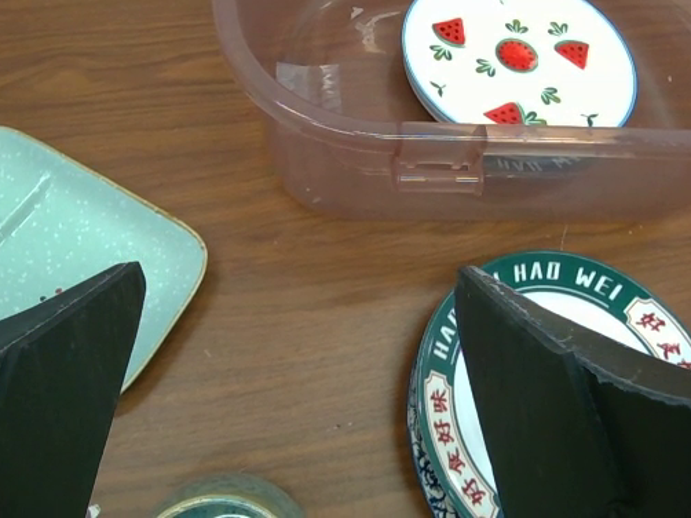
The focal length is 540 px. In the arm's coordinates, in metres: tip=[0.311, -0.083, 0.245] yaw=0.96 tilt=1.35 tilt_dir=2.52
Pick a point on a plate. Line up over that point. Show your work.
Plate: at (2, 222)
Going straight down, the gripper lands at: (293, 402)
Gap right in the image ≈ -0.208 m
Gap up in the image ≈ 0.113 m
Image right, in the arm's axes = (cos(yaw), sin(yaw)) = (cos(0.96), sin(0.96)) = (0.574, 0.819)
Image up, in the arm's axes = (-sin(yaw), cos(yaw)) = (-0.819, 0.574)
Move = gap right × image right + gap up × image up = -0.208 × (0.574, 0.819) + 0.113 × (-0.819, 0.574) = (-0.212, -0.105) m
Goal = tip + move = (0.311, -0.083) + (-0.212, -0.105) = (0.099, -0.188) m
Length of the move = √((-0.212)² + (-0.105)²) = 0.237 m
Lined up before the move (within 0.02 m)? 0.237 ≥ 0.02, so no
